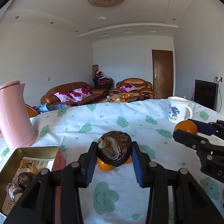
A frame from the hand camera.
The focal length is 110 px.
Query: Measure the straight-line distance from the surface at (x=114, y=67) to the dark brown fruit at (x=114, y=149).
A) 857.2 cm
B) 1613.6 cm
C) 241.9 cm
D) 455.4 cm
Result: D
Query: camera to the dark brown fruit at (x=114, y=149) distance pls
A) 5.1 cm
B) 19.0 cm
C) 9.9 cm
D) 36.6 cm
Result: C
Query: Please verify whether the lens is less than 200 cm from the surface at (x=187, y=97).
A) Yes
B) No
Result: B
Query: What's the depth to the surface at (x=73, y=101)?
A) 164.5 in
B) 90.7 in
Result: B
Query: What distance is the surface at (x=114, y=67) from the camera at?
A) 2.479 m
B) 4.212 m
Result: B
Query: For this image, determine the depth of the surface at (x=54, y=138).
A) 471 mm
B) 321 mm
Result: B
